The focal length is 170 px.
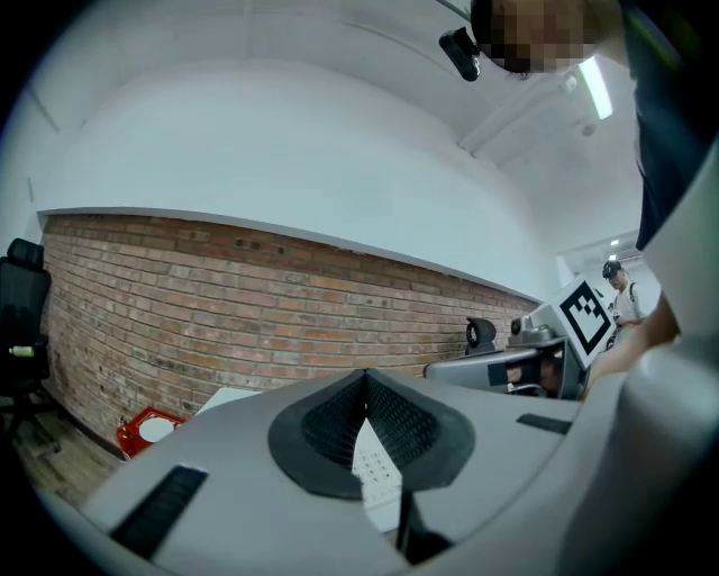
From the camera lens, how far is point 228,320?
59.1 centimetres

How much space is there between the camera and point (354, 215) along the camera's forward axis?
710 mm

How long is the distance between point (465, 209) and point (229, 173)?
1400 mm

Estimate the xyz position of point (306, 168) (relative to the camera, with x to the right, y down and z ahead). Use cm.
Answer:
(-25.2, -53.7, 65.5)

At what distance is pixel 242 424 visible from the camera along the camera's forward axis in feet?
0.139

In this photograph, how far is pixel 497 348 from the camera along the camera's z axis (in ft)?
3.918

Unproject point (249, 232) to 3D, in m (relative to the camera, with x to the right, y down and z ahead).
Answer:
(-0.506, -0.247, 0.667)

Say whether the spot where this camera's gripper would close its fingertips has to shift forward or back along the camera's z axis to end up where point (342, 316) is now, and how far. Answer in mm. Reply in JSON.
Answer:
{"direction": "forward", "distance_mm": 663}

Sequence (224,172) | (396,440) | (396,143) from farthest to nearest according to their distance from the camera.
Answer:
(396,143), (224,172), (396,440)

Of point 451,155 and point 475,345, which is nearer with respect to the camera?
point 475,345

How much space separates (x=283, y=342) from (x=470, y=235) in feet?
4.147

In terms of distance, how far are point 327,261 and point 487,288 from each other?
50.58 inches

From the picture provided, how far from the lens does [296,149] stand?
2.128ft

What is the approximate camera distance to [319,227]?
0.645m

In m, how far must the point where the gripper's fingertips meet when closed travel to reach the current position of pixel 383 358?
0.775

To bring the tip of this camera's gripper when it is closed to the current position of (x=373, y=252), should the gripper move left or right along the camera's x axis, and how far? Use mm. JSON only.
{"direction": "right", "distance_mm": 46}

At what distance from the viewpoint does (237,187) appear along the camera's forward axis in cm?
53.9

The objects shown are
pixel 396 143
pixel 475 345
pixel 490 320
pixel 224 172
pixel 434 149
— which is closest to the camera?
pixel 224 172

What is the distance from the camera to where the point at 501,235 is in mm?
1218

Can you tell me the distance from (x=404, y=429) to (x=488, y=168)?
2.374 m

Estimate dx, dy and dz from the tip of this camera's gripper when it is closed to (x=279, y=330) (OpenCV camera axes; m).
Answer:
(-0.358, 0.130, 0.554)

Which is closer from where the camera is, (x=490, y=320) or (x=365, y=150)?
(x=365, y=150)

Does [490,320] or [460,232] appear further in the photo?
[490,320]

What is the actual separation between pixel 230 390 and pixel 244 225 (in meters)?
0.685

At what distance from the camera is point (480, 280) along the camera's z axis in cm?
103.8

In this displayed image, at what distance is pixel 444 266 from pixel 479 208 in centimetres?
74.5

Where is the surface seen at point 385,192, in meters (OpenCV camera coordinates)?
(0.122, -0.478, 0.793)
